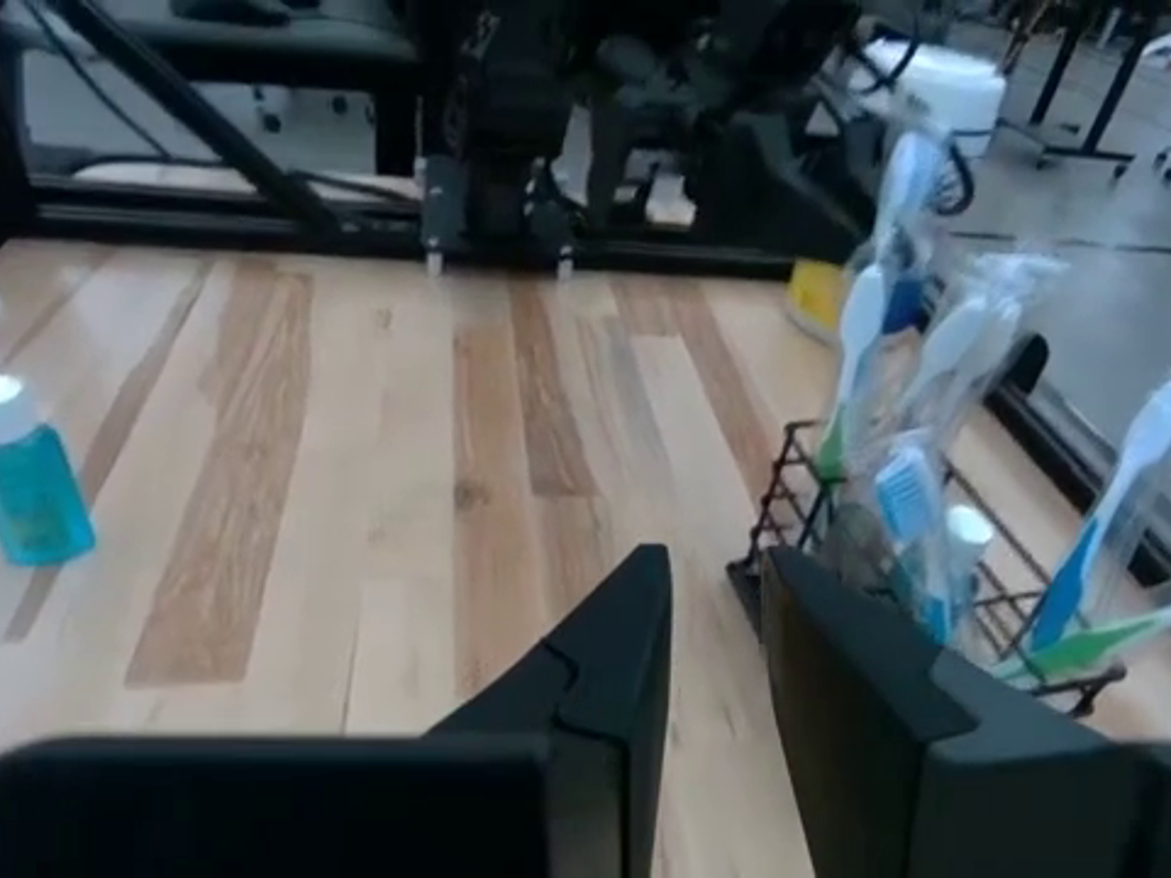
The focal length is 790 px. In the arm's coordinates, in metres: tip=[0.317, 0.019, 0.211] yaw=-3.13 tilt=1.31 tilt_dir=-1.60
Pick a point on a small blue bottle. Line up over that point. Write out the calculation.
Small blue bottle: pixel (10, 447)
Spot straight below the gripper: below the image
Offset right in the image: about -0.253 m
Offset up in the image: about 0.185 m
Image right, in the arm's axes = (cos(yaw), sin(yaw)) = (cos(-3.13), sin(-3.13)) = (-1.000, -0.012)
Image up, in the arm's axes = (-sin(yaw), cos(yaw)) = (0.012, -1.000)
Move = offset right * image right + offset up * image up = -0.253 * (-1.000, -0.012) + 0.185 * (0.012, -1.000) = (0.255, -0.182) m
New position = tip + move = (0.317, 0.019) + (0.255, -0.182) = (0.572, -0.163) m
Length of the move = sqrt(0.255^2 + (-0.182)^2) = 0.313 m
Lined up to begin with (within 0.02 m)? 0.313 >= 0.02, so no
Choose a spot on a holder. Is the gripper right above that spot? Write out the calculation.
Holder: pixel (796, 520)
Spot straight below the gripper: below the image
Offset right in the image: about 0.085 m
Offset up in the image: about 0.203 m
Image right, in the arm's axes = (cos(yaw), sin(yaw)) = (cos(-3.13), sin(-3.13)) = (-1.000, -0.012)
Image up, in the arm's axes = (-sin(yaw), cos(yaw)) = (0.012, -1.000)
Move = offset right * image right + offset up * image up = 0.085 * (-1.000, -0.012) + 0.203 * (0.012, -1.000) = (-0.083, -0.204) m
New position = tip + move = (0.317, 0.019) + (-0.083, -0.204) = (0.234, -0.185) m
Length of the move = sqrt((-0.083)^2 + (-0.204)^2) = 0.220 m
Lined up (within 0.02 m)? 0.220 >= 0.02, so no
